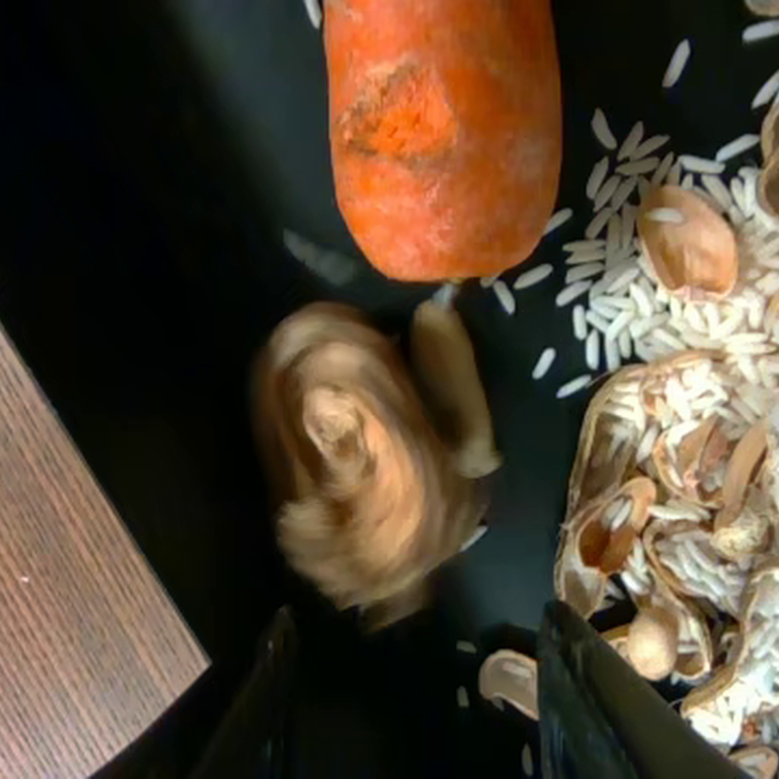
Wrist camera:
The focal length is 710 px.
For this frame, decide whether the end effector is aligned with the carrot at pixel (438,63) to within 4 centimetres. no
Depth estimate for the carrot at pixel (438,63), please. A rough figure will do. 9 centimetres
